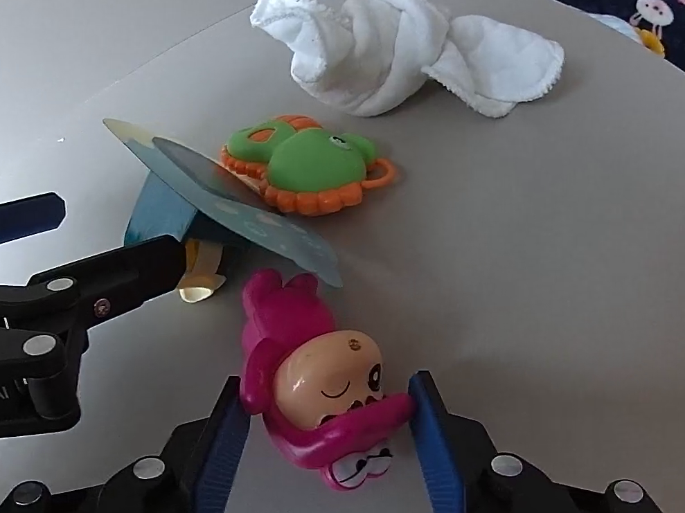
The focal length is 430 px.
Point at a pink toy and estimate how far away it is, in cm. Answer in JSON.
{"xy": [312, 378], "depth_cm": 10.2}
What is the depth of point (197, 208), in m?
0.121
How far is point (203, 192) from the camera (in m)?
0.121
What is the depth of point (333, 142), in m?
0.158
